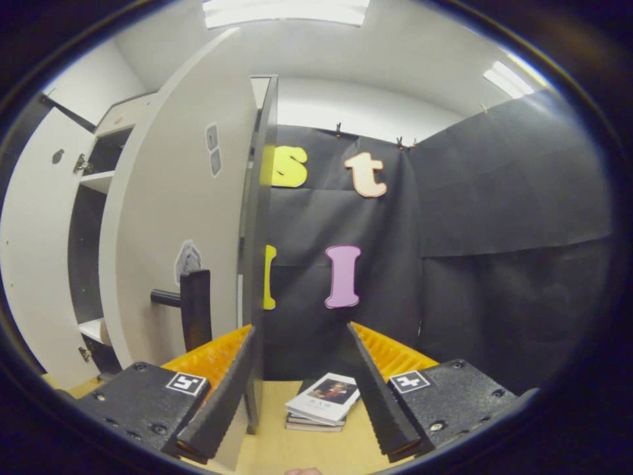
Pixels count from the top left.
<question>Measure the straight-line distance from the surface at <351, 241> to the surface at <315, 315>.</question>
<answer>Roughly 15.0 inches</answer>
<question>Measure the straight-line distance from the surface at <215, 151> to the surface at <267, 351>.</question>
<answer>Roughly 34.3 inches</answer>
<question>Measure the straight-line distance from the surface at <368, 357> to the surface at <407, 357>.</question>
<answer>Roughly 0.9 inches</answer>
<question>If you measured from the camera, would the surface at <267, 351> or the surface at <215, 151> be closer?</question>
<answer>The surface at <215, 151></answer>
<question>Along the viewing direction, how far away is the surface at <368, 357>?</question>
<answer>Roughly 3.7 inches</answer>
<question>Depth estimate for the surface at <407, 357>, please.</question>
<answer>Roughly 3.4 inches</answer>
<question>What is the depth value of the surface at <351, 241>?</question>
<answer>Roughly 34.8 inches</answer>
